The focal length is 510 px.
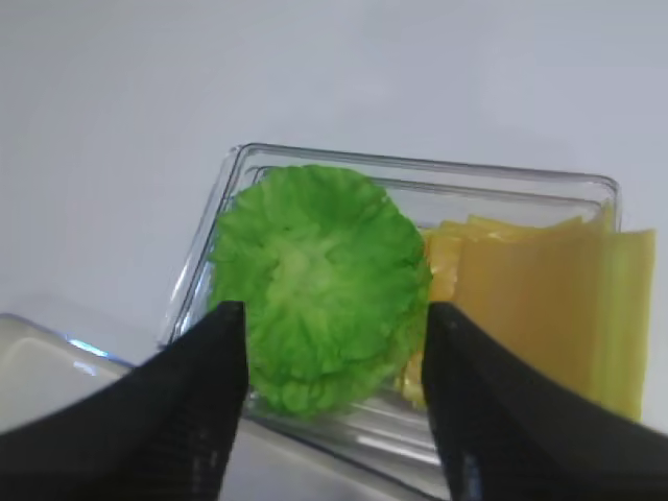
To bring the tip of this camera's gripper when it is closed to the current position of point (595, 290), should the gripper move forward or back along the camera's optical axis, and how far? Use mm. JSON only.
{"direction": "forward", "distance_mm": 88}

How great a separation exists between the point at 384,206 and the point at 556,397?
20.7 cm

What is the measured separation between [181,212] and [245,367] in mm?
262

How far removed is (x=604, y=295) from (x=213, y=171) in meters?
0.265

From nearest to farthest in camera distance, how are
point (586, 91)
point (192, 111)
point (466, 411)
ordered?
point (466, 411)
point (586, 91)
point (192, 111)

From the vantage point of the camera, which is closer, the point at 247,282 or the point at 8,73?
the point at 247,282

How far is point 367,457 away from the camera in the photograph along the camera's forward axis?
0.816 feet

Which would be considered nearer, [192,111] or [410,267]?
[410,267]

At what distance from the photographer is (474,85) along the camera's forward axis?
343 mm

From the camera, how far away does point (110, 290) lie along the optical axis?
1.150ft

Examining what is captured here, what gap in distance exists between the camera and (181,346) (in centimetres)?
9.3

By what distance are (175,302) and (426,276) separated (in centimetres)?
17.0

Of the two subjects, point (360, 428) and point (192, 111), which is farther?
point (192, 111)

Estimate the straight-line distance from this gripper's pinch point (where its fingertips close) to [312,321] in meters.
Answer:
0.140

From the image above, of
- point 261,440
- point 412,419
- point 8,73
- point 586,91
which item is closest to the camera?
point 412,419

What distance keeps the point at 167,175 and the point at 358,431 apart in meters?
0.232

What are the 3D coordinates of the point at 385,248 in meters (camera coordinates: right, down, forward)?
(0.026, 0.008, 0.270)

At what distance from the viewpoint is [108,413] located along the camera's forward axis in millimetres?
69

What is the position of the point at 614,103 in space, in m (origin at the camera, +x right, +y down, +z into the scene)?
(0.168, -0.079, 0.311)

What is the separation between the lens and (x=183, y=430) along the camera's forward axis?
0.077 metres

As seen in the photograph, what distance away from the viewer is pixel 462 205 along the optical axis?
308mm

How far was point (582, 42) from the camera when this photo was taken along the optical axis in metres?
0.334

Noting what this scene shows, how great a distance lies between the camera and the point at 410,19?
37.8cm

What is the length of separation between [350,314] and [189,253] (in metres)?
0.140

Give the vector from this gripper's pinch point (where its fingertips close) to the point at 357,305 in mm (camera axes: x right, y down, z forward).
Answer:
(11, 11, 140)

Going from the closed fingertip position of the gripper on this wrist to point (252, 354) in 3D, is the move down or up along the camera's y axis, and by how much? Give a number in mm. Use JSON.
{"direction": "down", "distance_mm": 35}

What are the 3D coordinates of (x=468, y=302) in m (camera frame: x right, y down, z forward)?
(0.065, 0.034, 0.254)
